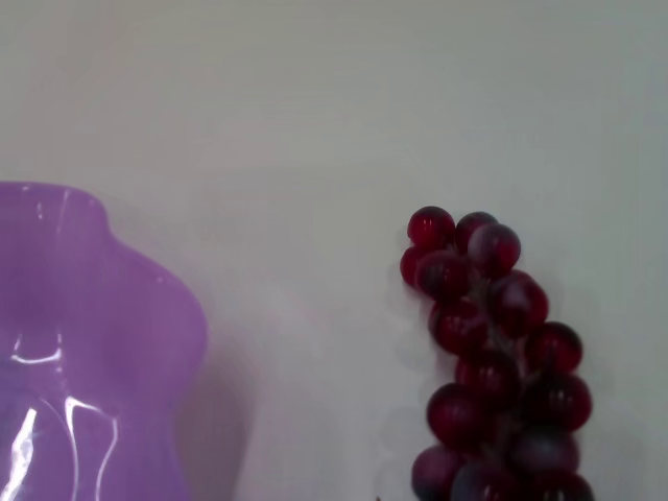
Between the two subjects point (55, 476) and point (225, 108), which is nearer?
point (55, 476)

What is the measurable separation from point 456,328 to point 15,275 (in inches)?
6.74

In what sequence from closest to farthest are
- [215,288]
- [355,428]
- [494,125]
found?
[355,428] → [215,288] → [494,125]

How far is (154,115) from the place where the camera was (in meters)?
0.350

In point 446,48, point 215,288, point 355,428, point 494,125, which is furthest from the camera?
point 446,48

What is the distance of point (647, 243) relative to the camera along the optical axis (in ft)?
0.861

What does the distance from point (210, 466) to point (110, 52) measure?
270 mm

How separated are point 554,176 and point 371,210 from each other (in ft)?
0.278

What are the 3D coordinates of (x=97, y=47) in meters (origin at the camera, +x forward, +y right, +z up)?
(0.392, -0.150, 0.126)

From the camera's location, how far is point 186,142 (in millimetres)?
335

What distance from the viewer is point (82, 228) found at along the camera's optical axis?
0.243 metres

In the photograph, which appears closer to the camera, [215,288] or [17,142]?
[215,288]

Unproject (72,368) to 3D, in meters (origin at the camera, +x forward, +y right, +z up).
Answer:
(0.253, -0.106, -0.046)

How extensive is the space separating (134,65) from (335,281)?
204 mm

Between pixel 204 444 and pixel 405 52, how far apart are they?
23.3 cm

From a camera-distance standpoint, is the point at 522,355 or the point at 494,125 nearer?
the point at 522,355

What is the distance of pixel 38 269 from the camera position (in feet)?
0.816

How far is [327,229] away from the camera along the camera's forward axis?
0.287 metres

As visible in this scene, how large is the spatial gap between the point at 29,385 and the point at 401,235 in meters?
0.165

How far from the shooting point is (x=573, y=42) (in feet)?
1.112

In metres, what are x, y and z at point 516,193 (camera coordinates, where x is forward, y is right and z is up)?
(0.286, 0.079, 0.026)

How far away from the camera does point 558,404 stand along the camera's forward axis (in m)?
0.209

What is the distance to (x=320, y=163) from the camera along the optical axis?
0.313 metres
